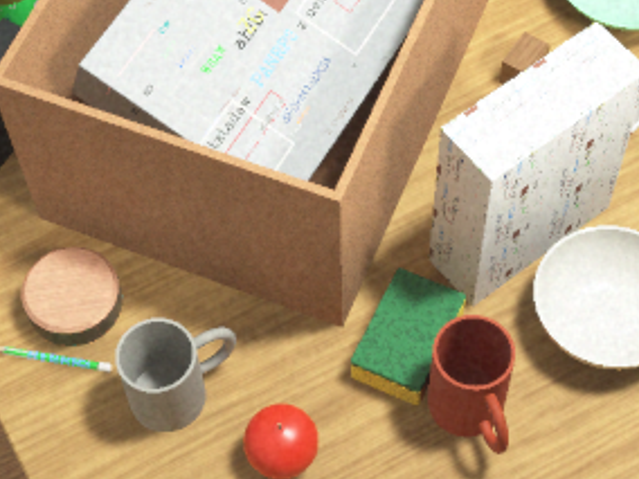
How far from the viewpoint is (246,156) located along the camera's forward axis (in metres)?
1.229

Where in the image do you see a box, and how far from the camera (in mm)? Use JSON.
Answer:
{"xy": [532, 160], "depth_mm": 1161}

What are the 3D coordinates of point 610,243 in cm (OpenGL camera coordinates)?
(25.6, -0.4, -131.9)

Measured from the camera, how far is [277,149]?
48.74 inches

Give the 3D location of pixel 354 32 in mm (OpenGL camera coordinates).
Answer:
(30, 178, -1290)

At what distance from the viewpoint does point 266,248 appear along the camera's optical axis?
1.245m

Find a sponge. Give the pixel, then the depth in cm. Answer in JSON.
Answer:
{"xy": [406, 336], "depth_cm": 127.6}

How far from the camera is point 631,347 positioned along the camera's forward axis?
129.9cm

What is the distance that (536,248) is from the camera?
1.323 meters

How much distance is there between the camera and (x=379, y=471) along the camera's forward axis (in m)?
1.255

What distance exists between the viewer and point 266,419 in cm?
122.0

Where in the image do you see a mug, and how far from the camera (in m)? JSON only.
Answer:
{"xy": [471, 363], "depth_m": 1.286}

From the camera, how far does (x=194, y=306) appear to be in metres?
1.333

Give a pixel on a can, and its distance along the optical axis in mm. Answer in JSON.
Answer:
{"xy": [73, 295], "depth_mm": 1301}
